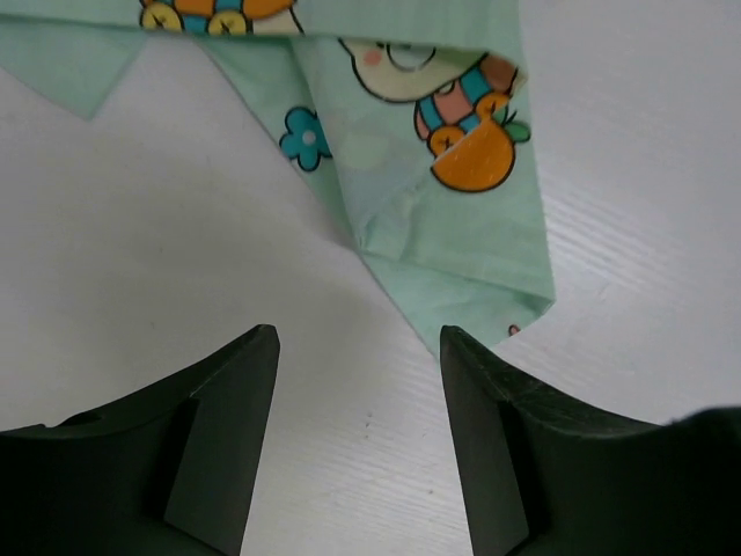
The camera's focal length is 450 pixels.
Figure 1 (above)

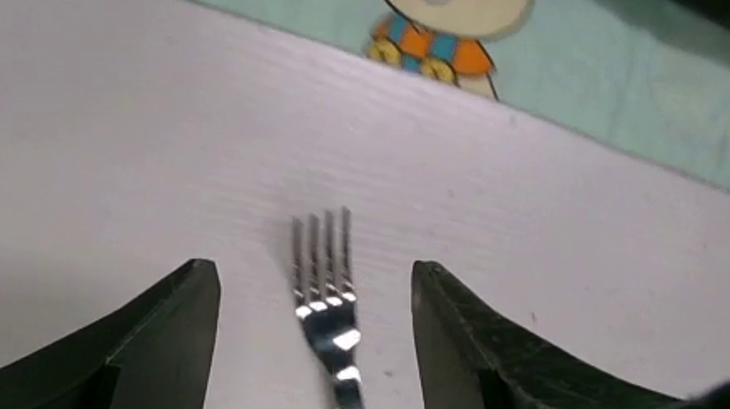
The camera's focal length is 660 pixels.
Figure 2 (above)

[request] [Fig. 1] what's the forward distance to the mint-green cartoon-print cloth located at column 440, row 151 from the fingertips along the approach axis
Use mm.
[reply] 70 millimeters
